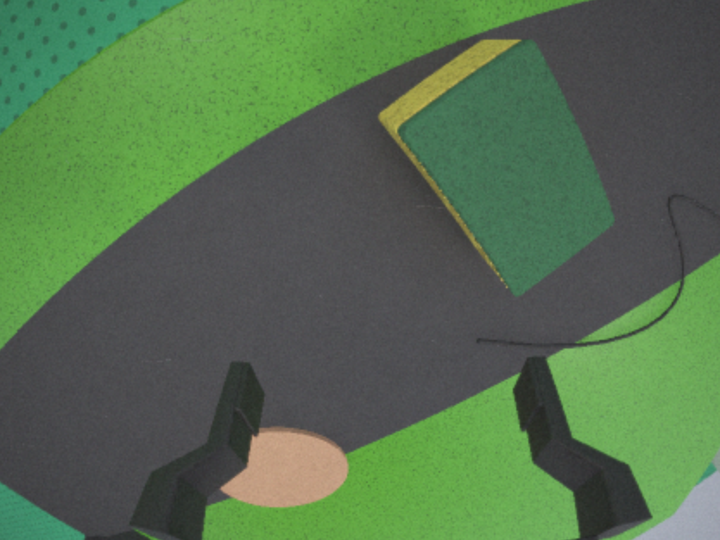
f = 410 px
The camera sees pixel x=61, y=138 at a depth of 14.2 cm.
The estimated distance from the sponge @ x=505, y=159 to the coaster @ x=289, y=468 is 24.3 cm.
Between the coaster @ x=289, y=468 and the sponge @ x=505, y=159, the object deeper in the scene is the coaster.
